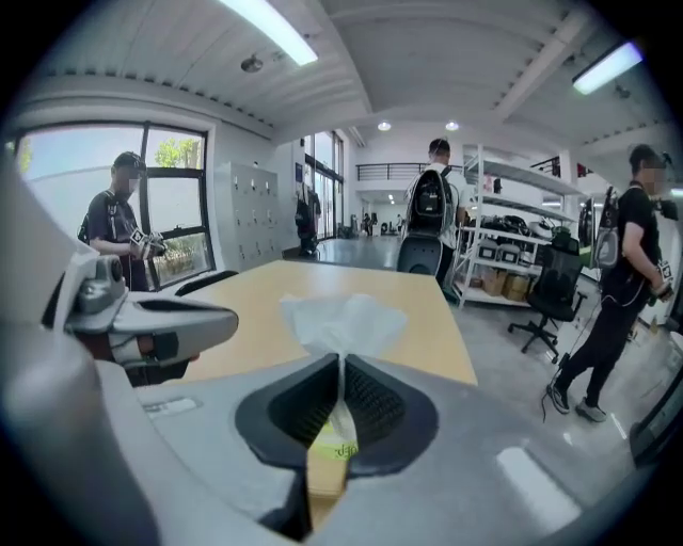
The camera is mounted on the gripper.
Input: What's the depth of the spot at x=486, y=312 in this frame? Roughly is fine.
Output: It's 1.5 metres away.
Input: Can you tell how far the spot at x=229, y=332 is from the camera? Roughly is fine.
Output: Roughly 0.1 metres from the viewpoint.
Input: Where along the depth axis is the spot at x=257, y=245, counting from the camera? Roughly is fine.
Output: Approximately 2.0 metres.
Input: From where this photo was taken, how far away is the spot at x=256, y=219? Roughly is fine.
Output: Looks like 1.9 metres.
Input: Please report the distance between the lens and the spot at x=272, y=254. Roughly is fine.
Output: The camera is 2.3 metres from the spot at x=272, y=254.
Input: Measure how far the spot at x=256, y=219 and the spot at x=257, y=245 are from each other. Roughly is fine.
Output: Roughly 0.4 metres.
